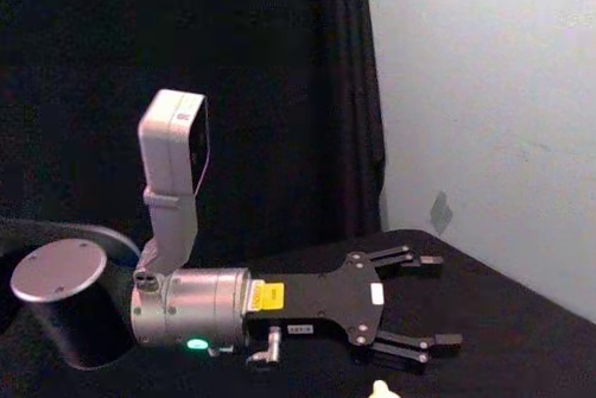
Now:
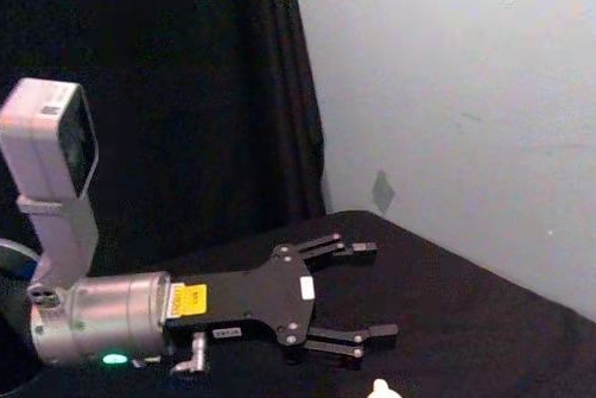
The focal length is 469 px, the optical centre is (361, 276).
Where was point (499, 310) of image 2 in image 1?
[554, 336]
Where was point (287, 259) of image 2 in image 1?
[359, 266]
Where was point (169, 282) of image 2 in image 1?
[250, 278]
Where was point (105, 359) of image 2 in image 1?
[189, 343]
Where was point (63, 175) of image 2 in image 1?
[186, 173]
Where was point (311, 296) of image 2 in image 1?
[381, 302]
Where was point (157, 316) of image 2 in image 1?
[239, 308]
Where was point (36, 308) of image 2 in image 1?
[137, 291]
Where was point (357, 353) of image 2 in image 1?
[422, 358]
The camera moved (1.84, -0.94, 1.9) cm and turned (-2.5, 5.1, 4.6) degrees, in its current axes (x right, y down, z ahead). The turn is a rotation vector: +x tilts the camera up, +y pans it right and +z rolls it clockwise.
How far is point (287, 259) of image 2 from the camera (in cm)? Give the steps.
Match in image 1: (359, 266)
Lens distortion: small
Without the rotation = (359, 266) rotated by (2.5, -5.1, -4.6) degrees = (315, 247)
Disparity in x = 315 − 287 = 28 px
Pixels from centre = 315 − 361 = -46 px
Depth = (focal length × move right − pixels from centre × move ahead) ÷ disparity = (469 × 1.84 − (-46) × 1.9) ÷ 28 = (862.96 − (-87.4)) ÷ 28 = 950.36 ÷ 28 = 33.9 cm
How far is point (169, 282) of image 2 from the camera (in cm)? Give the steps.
Match in image 1: (250, 278)
Lens distortion: small
Without the rotation = (250, 278) rotated by (2.5, -5.1, -4.6) degrees = (205, 268)
Disparity in x = 205 − 169 = 36 px
Pixels from centre = 205 − 361 = -156 px
Depth = (focal length × move right − pixels from centre × move ahead) ÷ disparity = (469 × 1.84 − (-156) × 1.9) ÷ 36 = (862.96 − (-296.4)) ÷ 36 = 1159.36 ÷ 36 = 32.2 cm
